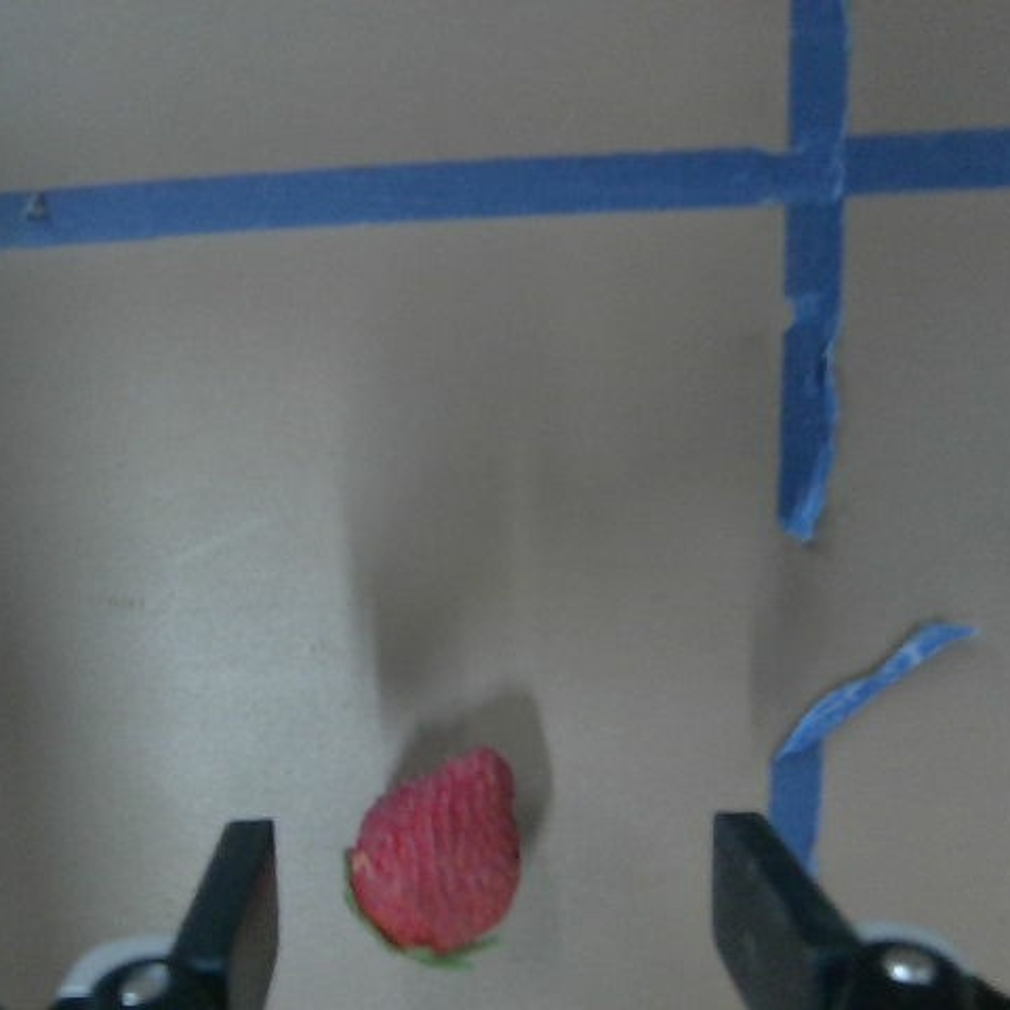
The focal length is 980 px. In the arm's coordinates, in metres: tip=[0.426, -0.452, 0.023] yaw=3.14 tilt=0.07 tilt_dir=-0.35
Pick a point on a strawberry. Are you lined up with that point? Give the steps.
Strawberry: pixel (436, 863)
Going straight down, the gripper lands at: (491, 860)
Offset right in the image ≈ -0.009 m
Offset up in the image ≈ 0.000 m
Image right, in the arm's axes = (cos(yaw), sin(yaw)) = (cos(3.14), sin(3.14)) = (-1.000, 0.002)
Image up, in the arm's axes = (-sin(yaw), cos(yaw)) = (-0.002, -1.000)
Move = offset right × image right + offset up × image up = -0.009 × (-1.000, 0.002) + 0.000 × (-0.002, -1.000) = (0.009, 0.000) m
Goal = tip + move = (0.426, -0.452) + (0.009, 0.000) = (0.435, -0.452) m
Distance to move = √(0.009² + 0.000²) = 0.009 m
Lined up (within 0.02 m)? 0.009 < 0.02, so yes
